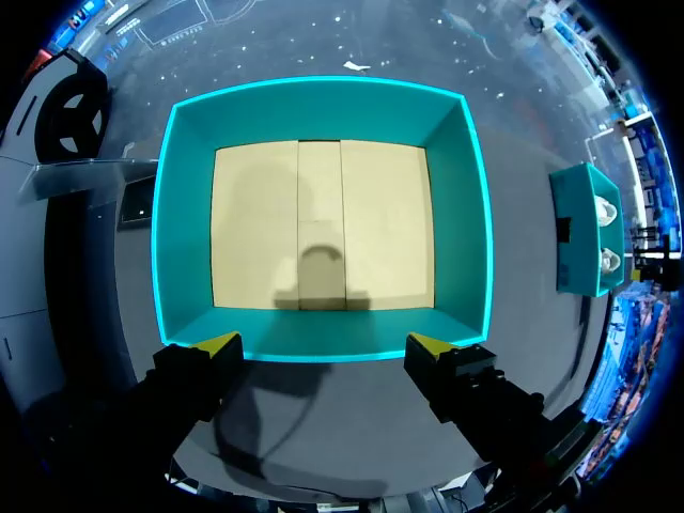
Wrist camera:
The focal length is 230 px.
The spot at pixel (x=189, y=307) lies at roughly 10.0 inches from the camera.
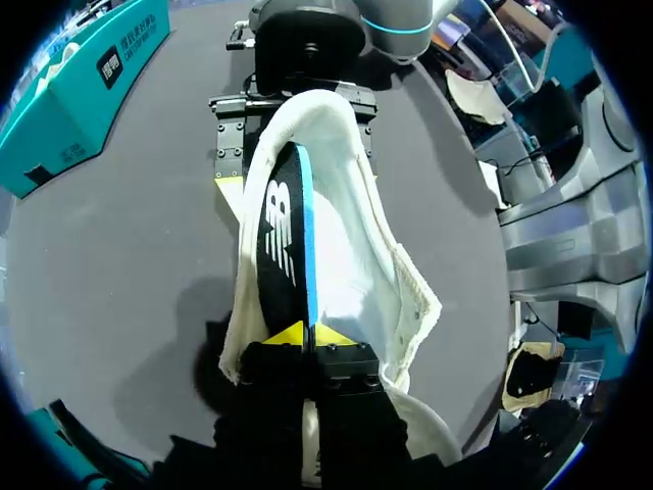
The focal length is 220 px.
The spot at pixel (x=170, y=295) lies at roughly 6.1 inches from the camera.
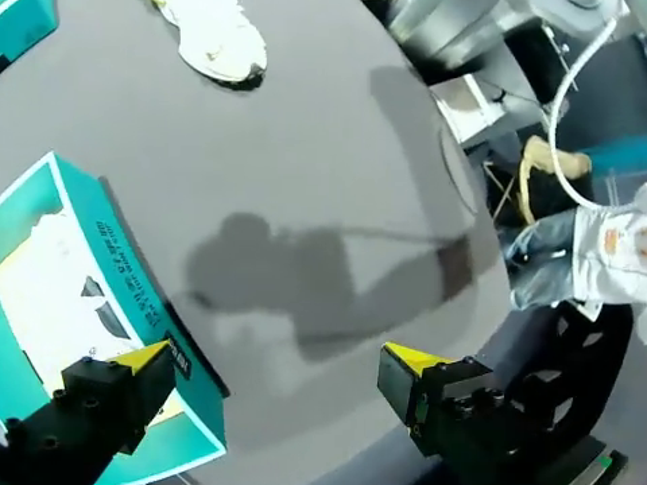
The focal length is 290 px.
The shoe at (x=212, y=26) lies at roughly 12.1 inches from the camera.
